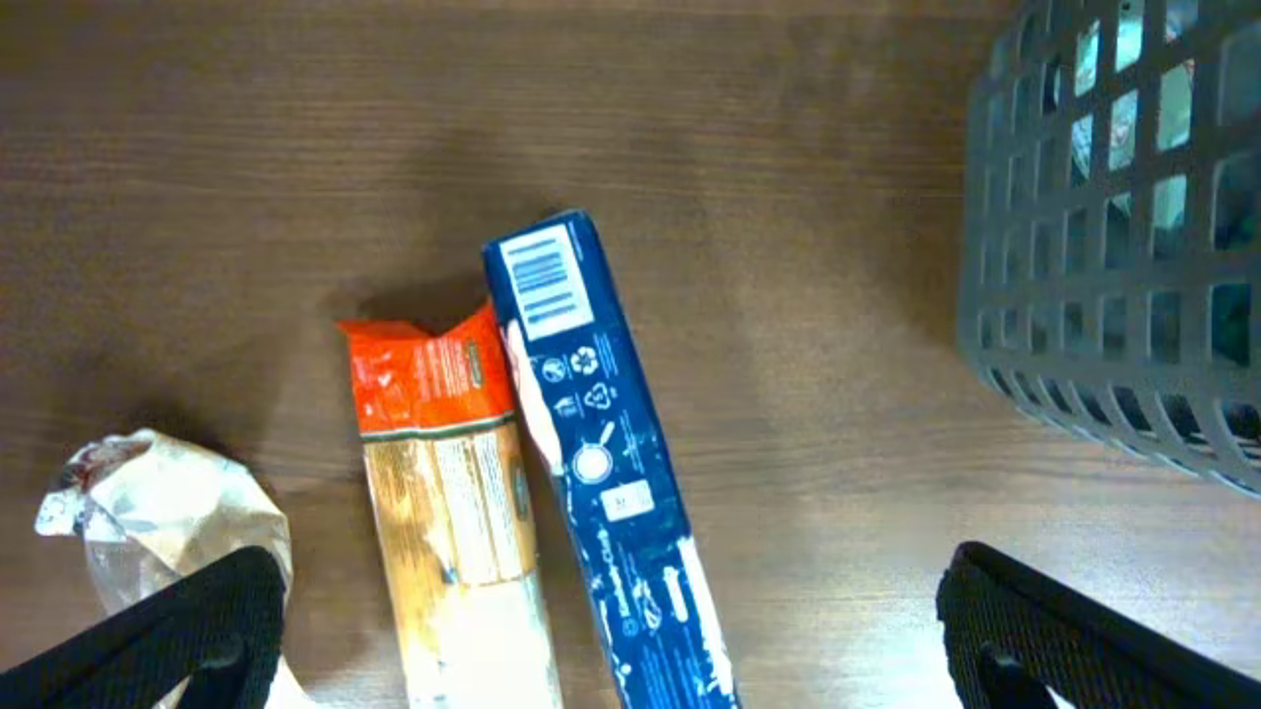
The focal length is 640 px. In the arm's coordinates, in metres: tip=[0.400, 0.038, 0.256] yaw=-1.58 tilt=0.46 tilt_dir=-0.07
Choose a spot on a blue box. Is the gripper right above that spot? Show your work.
Blue box: pixel (594, 424)
Spot straight below the gripper: (615, 433)
Error right in the image ≈ -0.010 m
Error up in the image ≈ 0.004 m
Image right, in the arm's axes = (cos(yaw), sin(yaw)) = (cos(-1.58), sin(-1.58)) = (-0.009, -1.000)
Image up, in the arm's axes = (-sin(yaw), cos(yaw)) = (1.000, -0.009)
Move = error right × image right + error up × image up = -0.010 × (-0.009, -1.000) + 0.004 × (1.000, -0.009) = (0.004, 0.010) m
Target = tip + move = (0.400, 0.038) + (0.004, 0.010) = (0.404, 0.048) m
Length of the move = √(0.004² + 0.010²) = 0.011 m
Lined up (within 0.02 m)? 0.011 < 0.02, so yes
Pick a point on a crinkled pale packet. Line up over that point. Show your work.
Crinkled pale packet: pixel (164, 505)
Spot straight below the gripper: (615, 433)
Error right in the image ≈ -0.224 m
Error up in the image ≈ -0.042 m
Image right, in the arm's axes = (cos(yaw), sin(yaw)) = (cos(-1.58), sin(-1.58)) = (-0.009, -1.000)
Image up, in the arm's axes = (-sin(yaw), cos(yaw)) = (1.000, -0.009)
Move = error right × image right + error up × image up = -0.224 × (-0.009, -1.000) + (-0.042) × (1.000, -0.009) = (-0.040, 0.224) m
Target = tip + move = (0.400, 0.038) + (-0.040, 0.224) = (0.360, 0.262) m
Length of the move = √((-0.040)² + 0.224²) = 0.228 m
Lined up already (within 0.02 m)? 0.228 ≥ 0.02, so no
